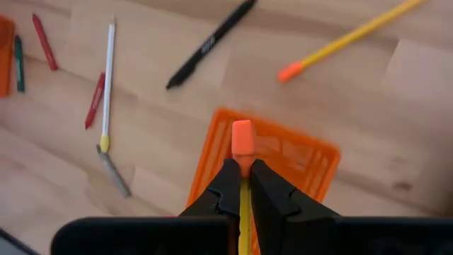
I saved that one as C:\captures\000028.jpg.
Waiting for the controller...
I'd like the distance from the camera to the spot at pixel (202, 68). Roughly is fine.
27 centimetres

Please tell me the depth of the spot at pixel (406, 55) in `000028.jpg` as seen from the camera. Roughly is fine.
21 centimetres

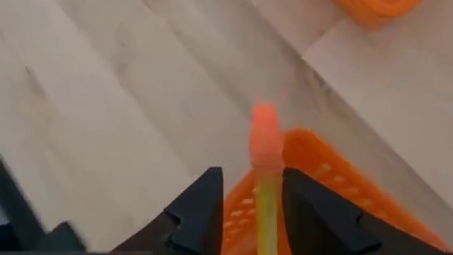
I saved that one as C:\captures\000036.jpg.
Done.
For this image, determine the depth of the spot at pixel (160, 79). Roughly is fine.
21 centimetres

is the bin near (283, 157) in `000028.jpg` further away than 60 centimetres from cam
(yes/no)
No

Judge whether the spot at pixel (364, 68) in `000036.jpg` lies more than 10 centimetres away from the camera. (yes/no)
Yes

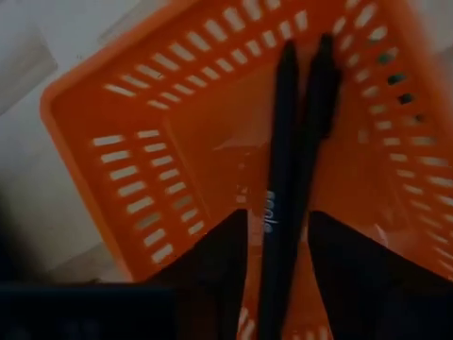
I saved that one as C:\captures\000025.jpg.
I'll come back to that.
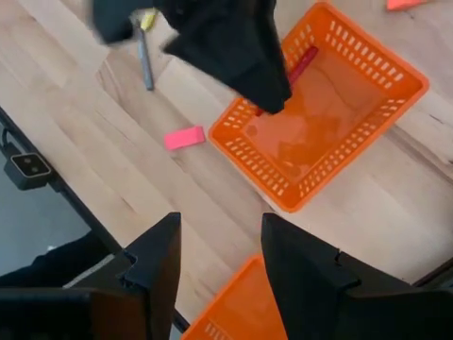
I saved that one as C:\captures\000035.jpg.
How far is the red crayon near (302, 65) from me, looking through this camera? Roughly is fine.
32 centimetres

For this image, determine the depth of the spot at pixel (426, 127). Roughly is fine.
30 centimetres

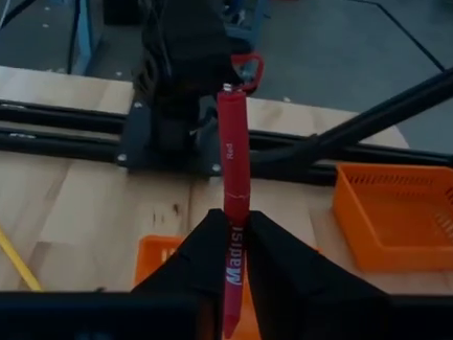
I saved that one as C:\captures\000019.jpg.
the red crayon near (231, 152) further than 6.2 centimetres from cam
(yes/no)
Yes

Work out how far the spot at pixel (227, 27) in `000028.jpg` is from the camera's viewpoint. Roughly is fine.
25 centimetres

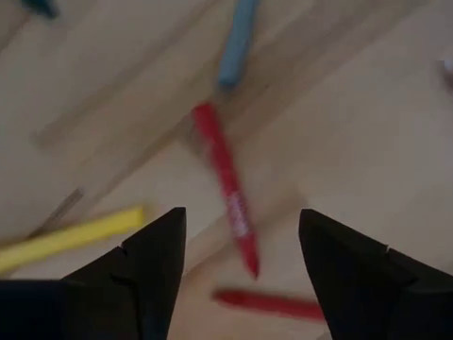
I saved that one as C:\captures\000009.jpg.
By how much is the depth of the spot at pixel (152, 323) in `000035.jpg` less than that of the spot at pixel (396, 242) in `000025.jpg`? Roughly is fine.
7 centimetres

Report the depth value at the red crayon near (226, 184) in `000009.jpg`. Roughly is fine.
13 centimetres

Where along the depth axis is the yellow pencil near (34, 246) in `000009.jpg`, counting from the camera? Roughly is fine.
14 centimetres

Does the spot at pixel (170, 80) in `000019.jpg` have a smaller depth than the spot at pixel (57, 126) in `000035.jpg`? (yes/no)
Yes

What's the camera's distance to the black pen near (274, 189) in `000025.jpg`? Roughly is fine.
13 centimetres

